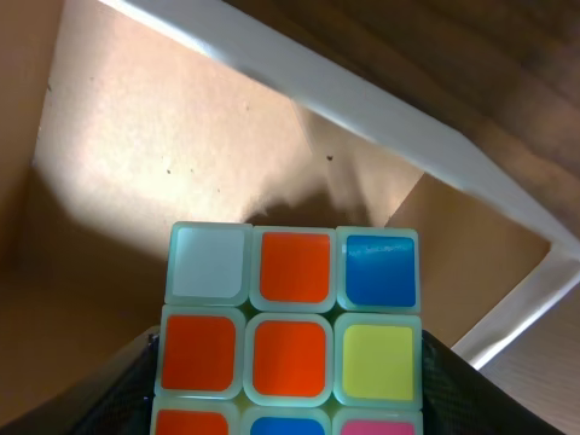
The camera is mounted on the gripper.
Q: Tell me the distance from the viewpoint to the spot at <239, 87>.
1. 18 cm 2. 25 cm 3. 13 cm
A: 1
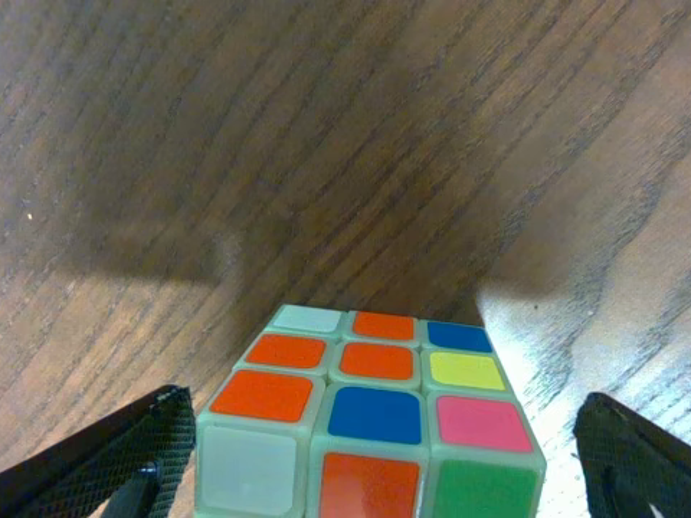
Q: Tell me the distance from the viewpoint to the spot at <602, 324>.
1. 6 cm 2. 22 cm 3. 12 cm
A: 3
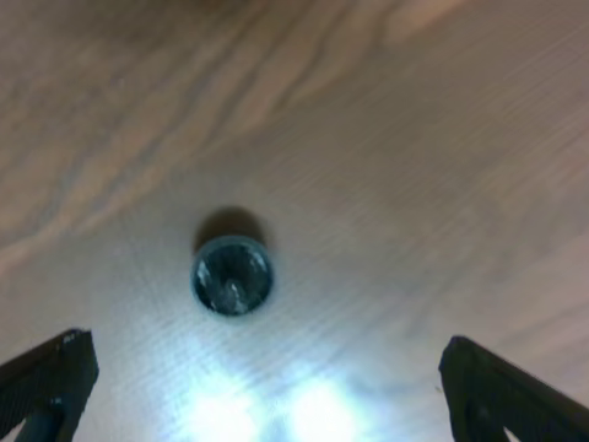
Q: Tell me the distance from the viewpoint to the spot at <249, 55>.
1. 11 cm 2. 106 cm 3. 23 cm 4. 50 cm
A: 3
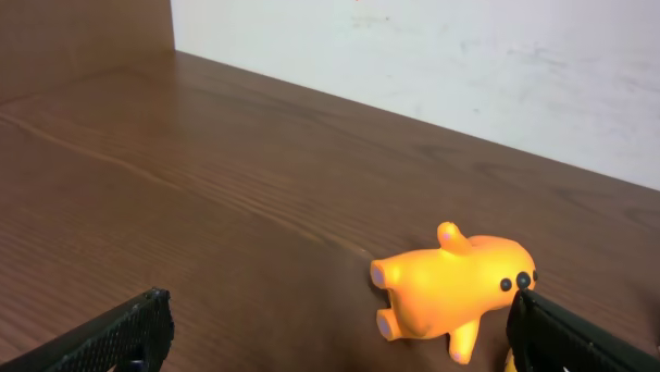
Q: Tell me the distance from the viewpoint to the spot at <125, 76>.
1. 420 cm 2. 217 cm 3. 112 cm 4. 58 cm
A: 4
